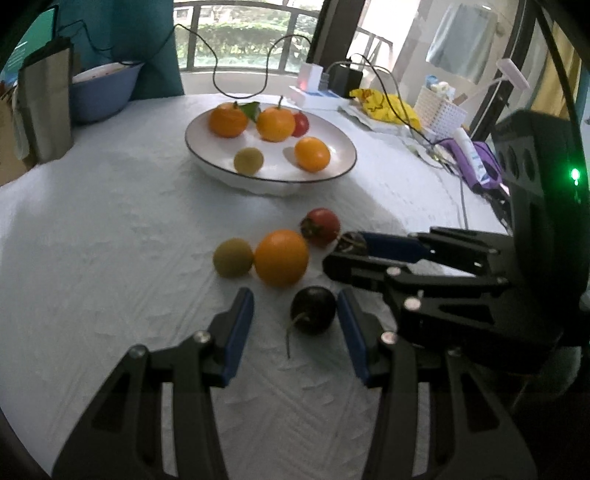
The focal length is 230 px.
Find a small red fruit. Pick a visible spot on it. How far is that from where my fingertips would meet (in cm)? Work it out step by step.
Where the fingertips would meet: at (292, 297), depth ~ 13.1 cm
Small red fruit: at (320, 225), depth ~ 15.4 cm
Forward = object depth - fingertip depth = 15.4 - 13.1 = 2.3 cm
Right of the fingertips ~ 1.9 cm
Down from the fingertips ~ -4.3 cm
Total distance = sqrt(forward**2 + right**2 + down**2) = sqrt(2.3**2 + 1.9**2 + (-4.3)**2) = 5.2 cm
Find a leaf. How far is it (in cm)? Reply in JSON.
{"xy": [250, 109], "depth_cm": 22.1}
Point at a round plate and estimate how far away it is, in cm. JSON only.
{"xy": [214, 148], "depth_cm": 21.0}
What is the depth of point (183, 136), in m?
0.227
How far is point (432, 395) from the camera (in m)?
0.054
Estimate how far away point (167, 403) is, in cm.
8.0
